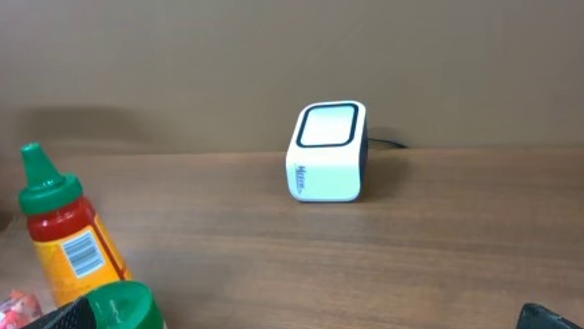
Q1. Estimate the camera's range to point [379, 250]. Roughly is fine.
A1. 17 in.

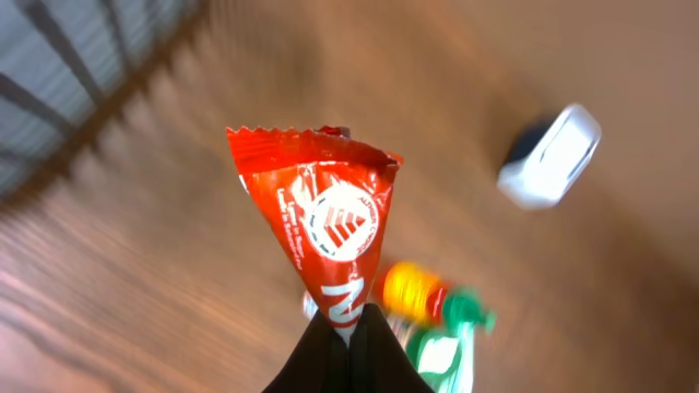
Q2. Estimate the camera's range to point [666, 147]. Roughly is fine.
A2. 21 in.

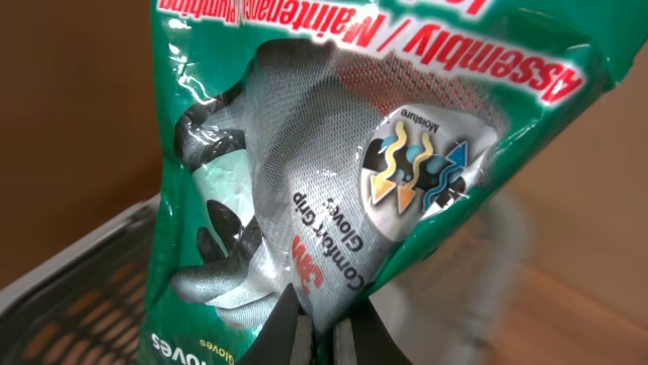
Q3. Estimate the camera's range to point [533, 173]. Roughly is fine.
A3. 20 in.

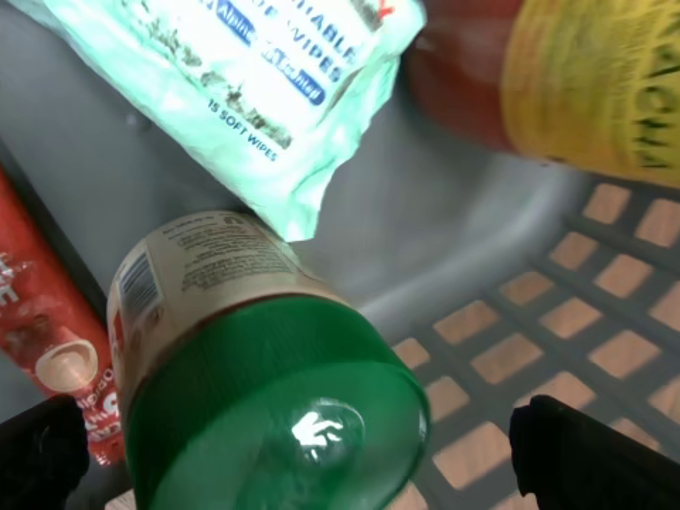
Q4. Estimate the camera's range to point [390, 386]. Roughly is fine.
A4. 4 in.

